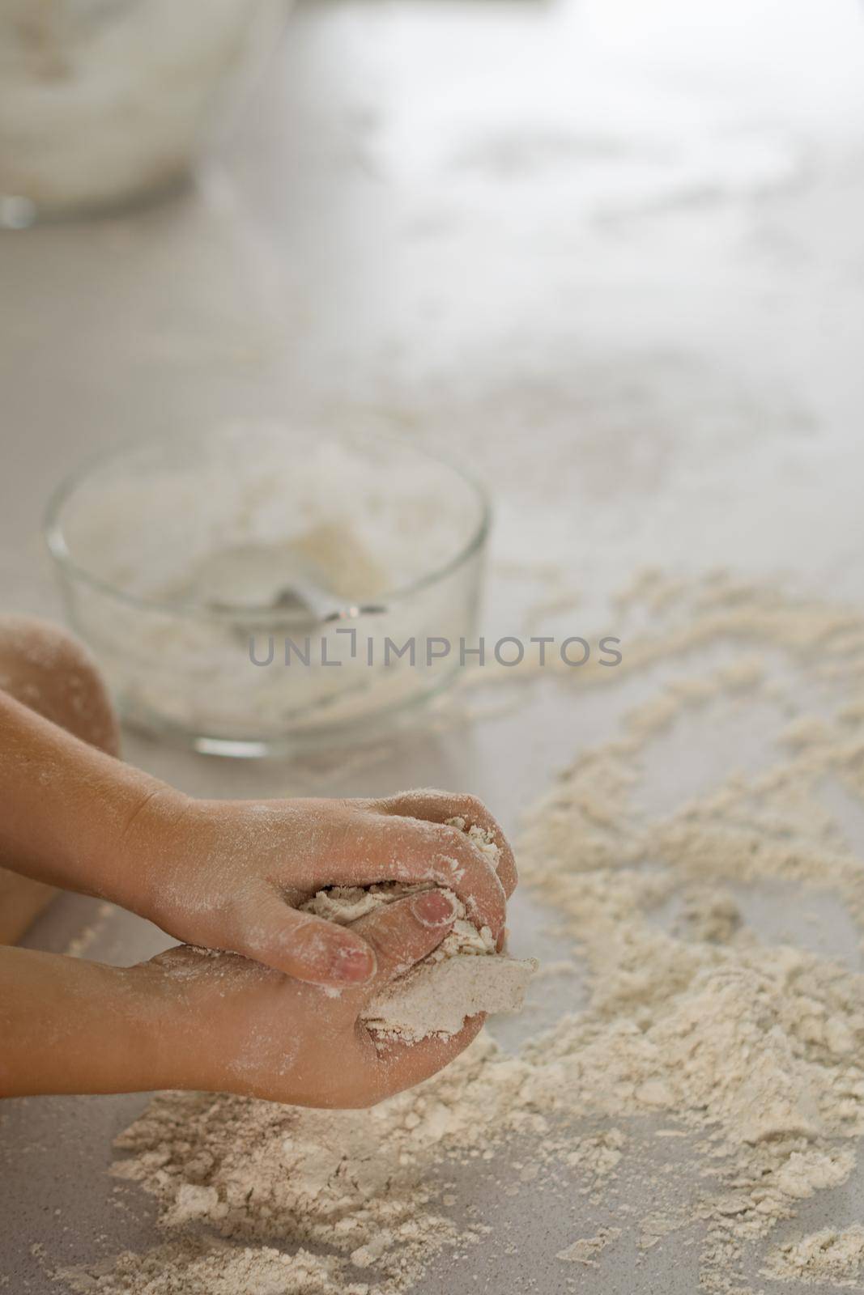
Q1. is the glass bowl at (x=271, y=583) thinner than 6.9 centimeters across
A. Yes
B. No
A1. B

